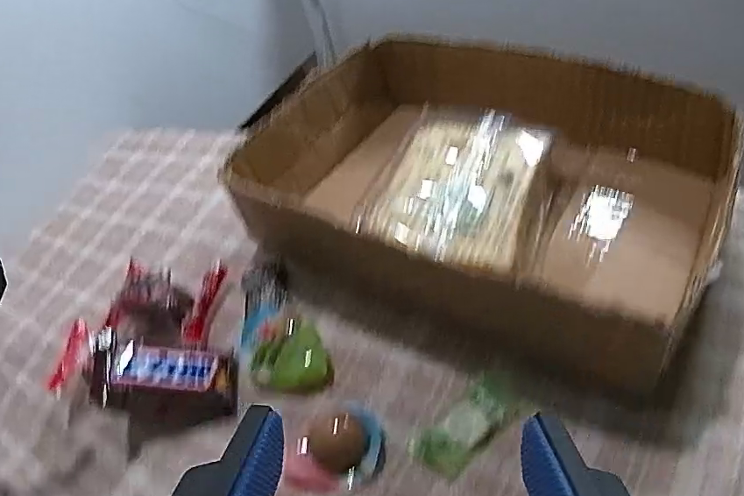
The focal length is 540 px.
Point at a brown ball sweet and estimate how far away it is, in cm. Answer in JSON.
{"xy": [333, 439], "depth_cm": 22.5}
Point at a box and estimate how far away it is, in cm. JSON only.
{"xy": [611, 324], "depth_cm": 18.4}
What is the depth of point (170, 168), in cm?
43.3
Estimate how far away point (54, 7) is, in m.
0.418
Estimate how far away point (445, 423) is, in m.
0.231
